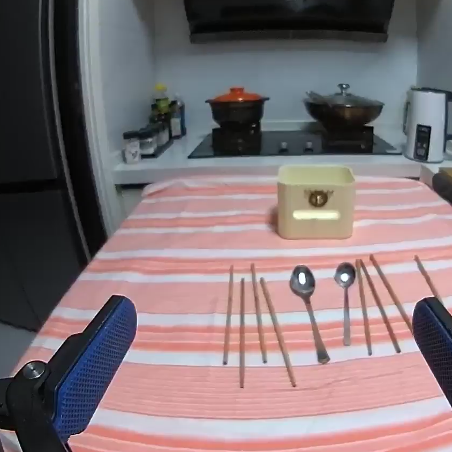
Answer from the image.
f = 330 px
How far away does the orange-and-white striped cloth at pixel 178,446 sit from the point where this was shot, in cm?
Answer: ~27.4 cm
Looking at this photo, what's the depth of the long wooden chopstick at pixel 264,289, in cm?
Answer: ~54.2 cm
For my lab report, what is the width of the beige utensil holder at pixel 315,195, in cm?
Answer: ~15.6 cm
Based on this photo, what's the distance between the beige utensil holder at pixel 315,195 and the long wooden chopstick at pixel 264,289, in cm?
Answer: ~22.2 cm
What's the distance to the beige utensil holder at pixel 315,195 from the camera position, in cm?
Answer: ~65.9 cm
